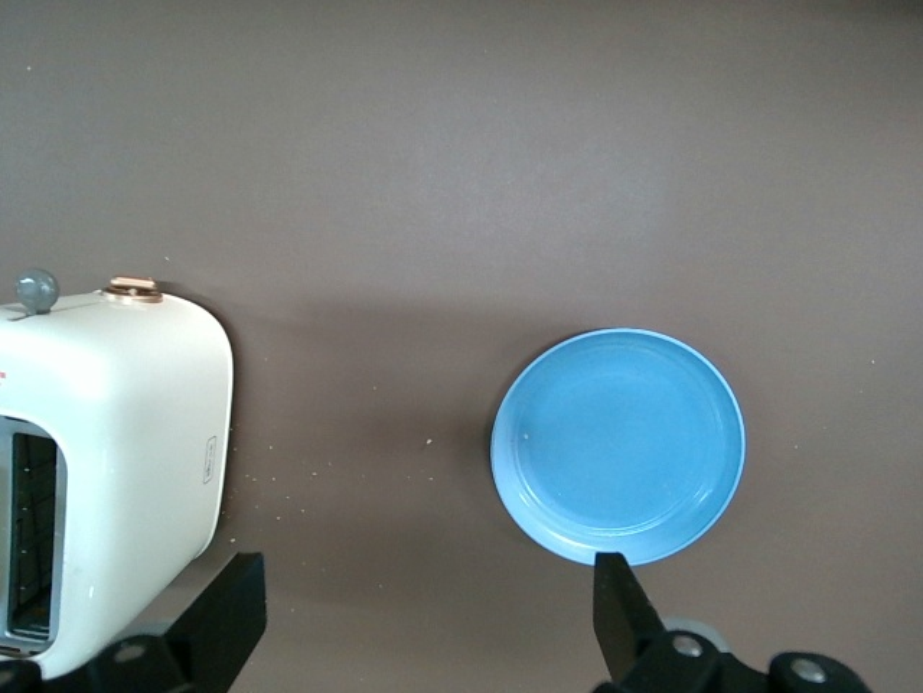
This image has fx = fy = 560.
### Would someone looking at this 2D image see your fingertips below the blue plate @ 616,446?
Yes.

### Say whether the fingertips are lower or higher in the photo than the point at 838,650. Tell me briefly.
In the photo, the fingertips appear higher than the point at 838,650.

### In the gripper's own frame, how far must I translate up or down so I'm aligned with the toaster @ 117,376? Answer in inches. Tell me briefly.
It's 1.4 inches up.

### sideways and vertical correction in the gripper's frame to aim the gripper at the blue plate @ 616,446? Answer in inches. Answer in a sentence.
Move the gripper 5.3 inches to the right and 1.6 inches down.

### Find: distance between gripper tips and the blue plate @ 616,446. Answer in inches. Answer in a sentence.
Measured from the fingertips, the blue plate @ 616,446 is 12.8 inches away.

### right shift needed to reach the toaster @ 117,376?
No

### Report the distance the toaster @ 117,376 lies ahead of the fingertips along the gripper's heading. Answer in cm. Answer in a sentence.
The approach-axis offset between the TCP and the toaster @ 117,376 is 15.4 centimeters.

